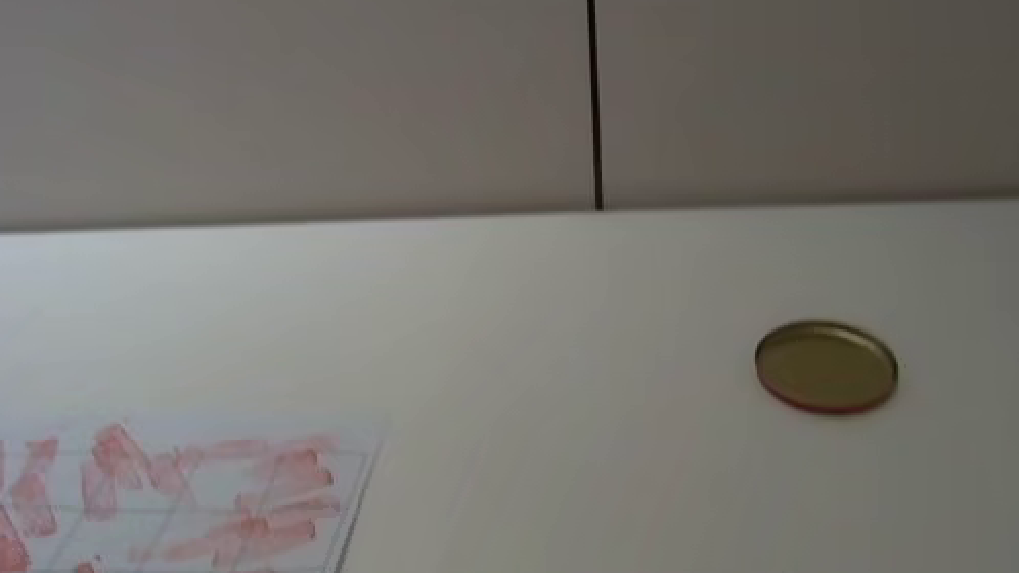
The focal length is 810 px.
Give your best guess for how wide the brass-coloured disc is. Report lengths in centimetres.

approx. 7.0 centimeters

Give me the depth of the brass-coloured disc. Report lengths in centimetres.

approx. 40.0 centimeters

